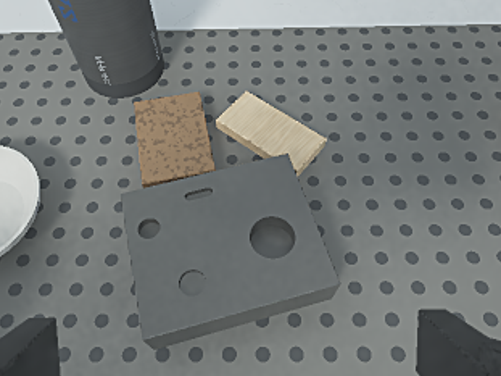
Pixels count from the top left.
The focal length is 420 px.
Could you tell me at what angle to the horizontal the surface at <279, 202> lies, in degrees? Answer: 0 degrees.
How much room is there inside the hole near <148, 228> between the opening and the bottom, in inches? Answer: 0.2 inches.
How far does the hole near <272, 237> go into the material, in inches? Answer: 0.5 inches.
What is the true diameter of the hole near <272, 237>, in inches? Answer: 1.0 inches.
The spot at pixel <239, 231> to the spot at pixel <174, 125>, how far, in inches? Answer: 3.9 inches.
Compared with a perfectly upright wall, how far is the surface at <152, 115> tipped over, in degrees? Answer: 90 degrees.
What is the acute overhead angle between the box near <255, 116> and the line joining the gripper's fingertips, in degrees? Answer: 41 degrees.
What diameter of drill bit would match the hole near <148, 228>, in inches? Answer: 0.5 inches.
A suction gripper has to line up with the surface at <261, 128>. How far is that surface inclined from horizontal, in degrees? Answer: 0 degrees.
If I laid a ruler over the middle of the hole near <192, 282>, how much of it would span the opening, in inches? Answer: 0.6 inches.
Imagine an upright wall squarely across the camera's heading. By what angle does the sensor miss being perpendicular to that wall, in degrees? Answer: 30 degrees.
